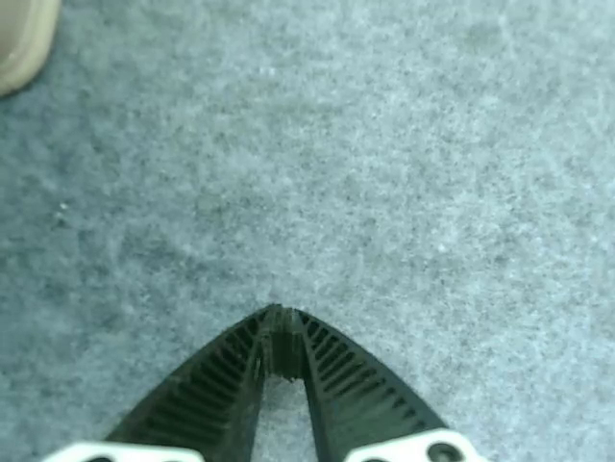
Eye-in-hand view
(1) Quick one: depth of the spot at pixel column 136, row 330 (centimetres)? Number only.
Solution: 12.1
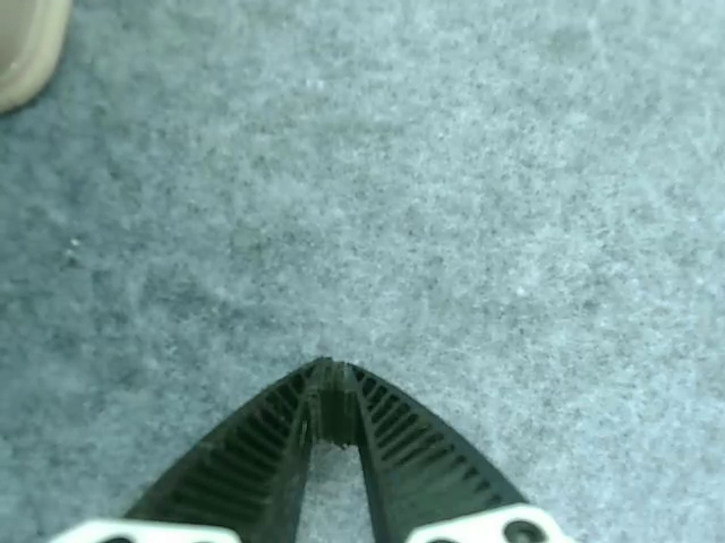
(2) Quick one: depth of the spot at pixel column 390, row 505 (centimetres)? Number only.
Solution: 7.8
